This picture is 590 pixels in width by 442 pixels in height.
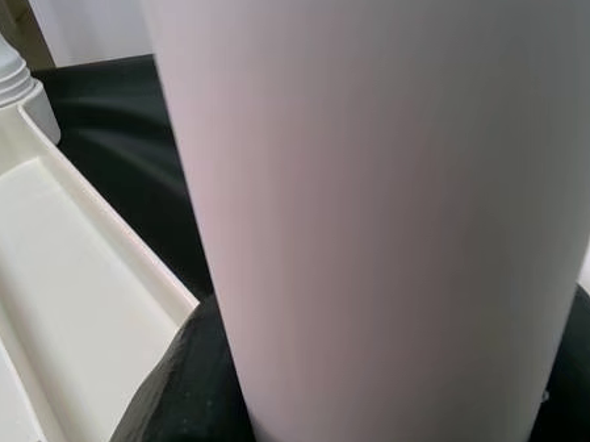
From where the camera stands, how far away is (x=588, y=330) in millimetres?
59

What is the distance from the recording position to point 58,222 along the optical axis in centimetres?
26.5

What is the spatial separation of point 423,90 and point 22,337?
0.666 ft

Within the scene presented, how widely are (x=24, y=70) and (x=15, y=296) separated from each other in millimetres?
195

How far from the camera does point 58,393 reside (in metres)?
0.178

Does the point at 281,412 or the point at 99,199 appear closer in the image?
the point at 281,412

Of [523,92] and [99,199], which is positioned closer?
[523,92]

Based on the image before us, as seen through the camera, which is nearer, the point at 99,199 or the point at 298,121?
the point at 298,121

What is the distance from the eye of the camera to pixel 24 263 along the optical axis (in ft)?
0.794

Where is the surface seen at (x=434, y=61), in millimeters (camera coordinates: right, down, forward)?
(11, -13, 42)

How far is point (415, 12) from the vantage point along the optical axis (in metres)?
0.041

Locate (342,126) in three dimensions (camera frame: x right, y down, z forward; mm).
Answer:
(4, -8, 46)

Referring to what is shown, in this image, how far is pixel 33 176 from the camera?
1.014 feet

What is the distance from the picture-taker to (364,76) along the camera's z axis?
4.3 cm

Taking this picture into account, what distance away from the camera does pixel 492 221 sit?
50 millimetres

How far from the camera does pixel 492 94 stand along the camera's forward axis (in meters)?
0.045

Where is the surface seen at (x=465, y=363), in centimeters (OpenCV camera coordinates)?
(1.7, 1.4, 5.1)

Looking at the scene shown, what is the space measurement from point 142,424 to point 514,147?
4.8 centimetres

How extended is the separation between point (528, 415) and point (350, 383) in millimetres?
21
